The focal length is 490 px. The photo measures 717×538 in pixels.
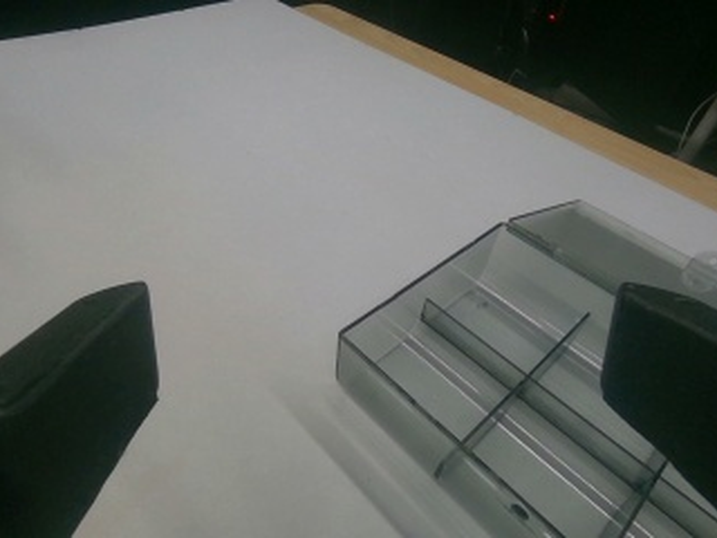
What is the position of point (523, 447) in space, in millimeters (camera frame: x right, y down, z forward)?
(72, 78, 219)

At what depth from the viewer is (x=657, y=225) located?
1.178 ft

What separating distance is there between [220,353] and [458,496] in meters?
0.126

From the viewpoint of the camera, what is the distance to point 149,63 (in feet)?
1.543

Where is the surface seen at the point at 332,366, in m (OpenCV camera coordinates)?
(-0.013, 0.048, 0.242)

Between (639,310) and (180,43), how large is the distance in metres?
0.555

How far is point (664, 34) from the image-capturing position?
63.42 inches

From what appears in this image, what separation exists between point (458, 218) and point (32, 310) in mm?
264

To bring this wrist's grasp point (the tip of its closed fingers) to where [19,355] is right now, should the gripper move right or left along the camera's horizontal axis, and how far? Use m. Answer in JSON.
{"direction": "left", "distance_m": 0.046}

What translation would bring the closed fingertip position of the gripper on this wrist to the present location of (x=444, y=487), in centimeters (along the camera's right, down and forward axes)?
(3.3, 8.2, 8.8)

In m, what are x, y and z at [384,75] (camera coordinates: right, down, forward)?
(0.026, -0.200, 0.503)

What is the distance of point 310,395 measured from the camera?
228mm

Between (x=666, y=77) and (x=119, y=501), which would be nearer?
(x=119, y=501)

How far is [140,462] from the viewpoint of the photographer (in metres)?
0.195

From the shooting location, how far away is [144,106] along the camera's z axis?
1.340ft

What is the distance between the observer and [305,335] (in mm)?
254

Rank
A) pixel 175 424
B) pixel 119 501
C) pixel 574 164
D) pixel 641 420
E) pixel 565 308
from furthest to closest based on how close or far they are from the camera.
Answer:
pixel 574 164
pixel 565 308
pixel 175 424
pixel 119 501
pixel 641 420

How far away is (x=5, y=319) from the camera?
236mm

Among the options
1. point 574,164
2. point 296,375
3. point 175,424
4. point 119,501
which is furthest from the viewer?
point 574,164

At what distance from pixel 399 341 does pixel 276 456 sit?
83mm

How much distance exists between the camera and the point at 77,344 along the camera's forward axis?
64 millimetres

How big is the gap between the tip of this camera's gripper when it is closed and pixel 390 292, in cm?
17.1

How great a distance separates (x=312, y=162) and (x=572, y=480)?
0.267 meters

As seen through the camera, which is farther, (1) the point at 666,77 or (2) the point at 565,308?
(1) the point at 666,77

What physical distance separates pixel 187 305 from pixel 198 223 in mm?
70

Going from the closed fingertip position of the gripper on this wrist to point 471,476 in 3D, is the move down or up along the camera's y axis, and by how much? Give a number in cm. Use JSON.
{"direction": "down", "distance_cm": 6.7}

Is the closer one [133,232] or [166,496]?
[166,496]
